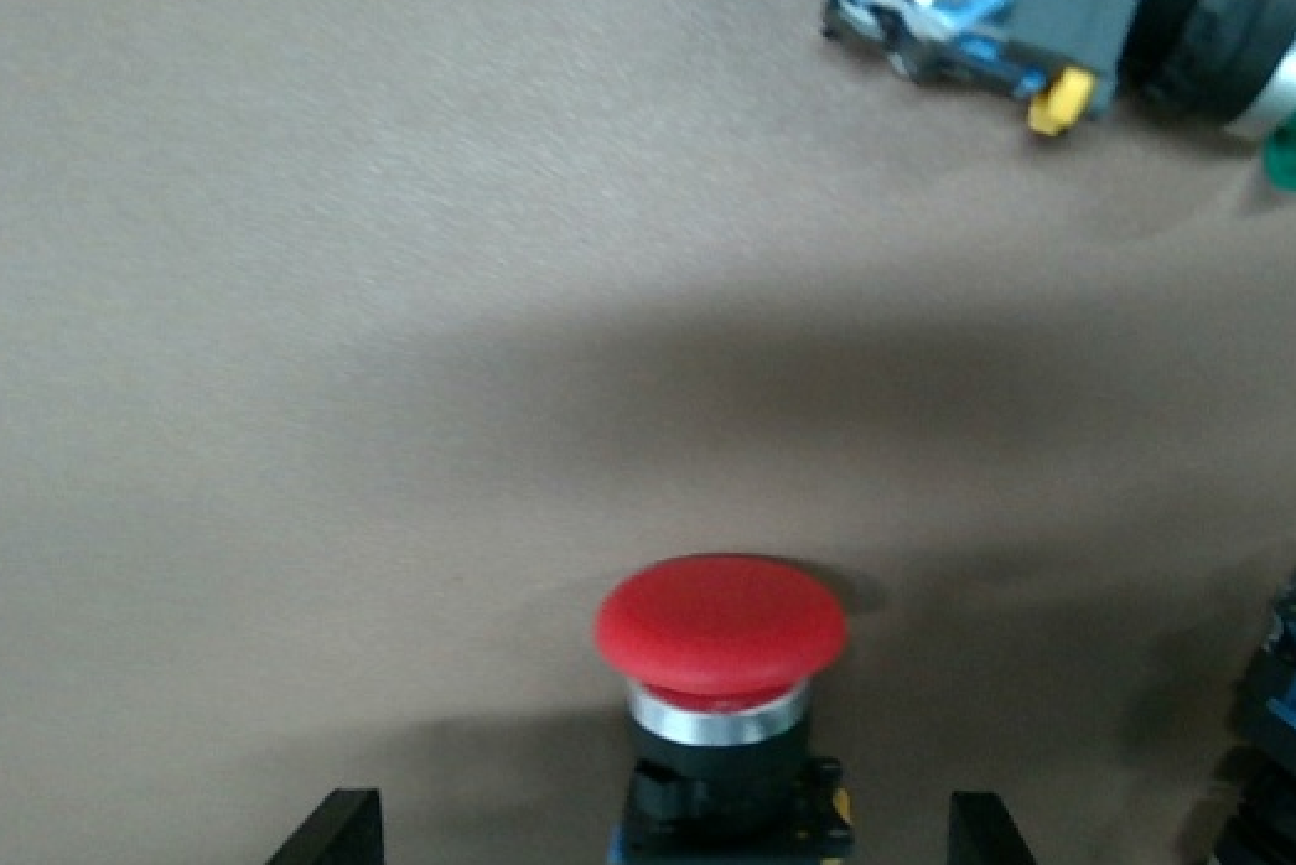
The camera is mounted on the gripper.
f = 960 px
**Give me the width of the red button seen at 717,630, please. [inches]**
To fit around the red button seen at 717,630, the fingers should spread 1.6in.

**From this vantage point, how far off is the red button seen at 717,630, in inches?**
The red button seen at 717,630 lies at roughly 5.9in from the camera.

